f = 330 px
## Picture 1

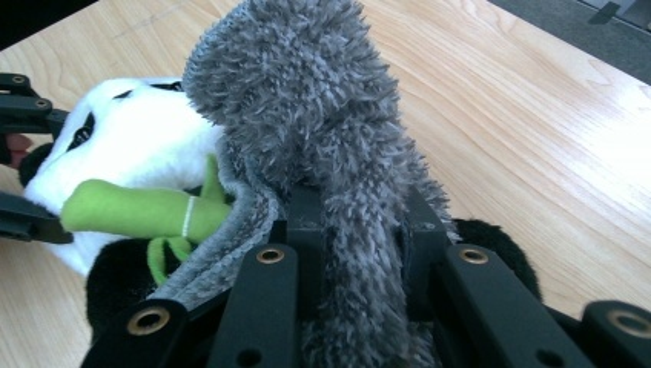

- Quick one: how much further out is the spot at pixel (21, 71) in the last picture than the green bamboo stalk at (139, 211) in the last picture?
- 7.6 inches
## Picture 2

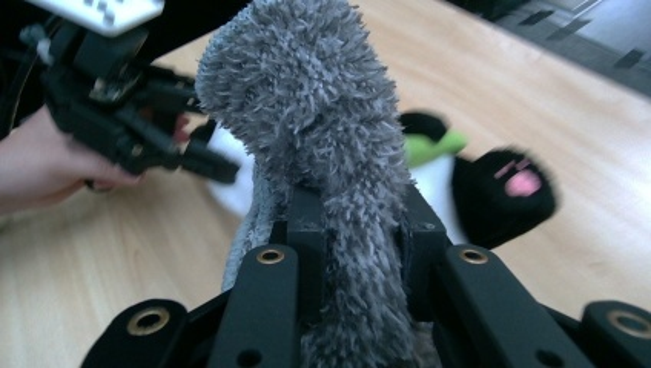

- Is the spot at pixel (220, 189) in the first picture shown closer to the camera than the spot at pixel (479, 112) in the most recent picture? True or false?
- true
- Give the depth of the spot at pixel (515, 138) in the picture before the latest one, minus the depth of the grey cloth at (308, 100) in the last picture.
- 6.4 inches
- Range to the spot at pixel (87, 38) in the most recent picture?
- 8.0 inches
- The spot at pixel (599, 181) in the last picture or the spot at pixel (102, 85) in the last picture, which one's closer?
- the spot at pixel (102, 85) in the last picture
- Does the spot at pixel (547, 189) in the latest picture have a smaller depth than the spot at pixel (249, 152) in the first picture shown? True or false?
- false
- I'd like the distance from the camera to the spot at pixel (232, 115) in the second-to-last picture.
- 3.5 inches
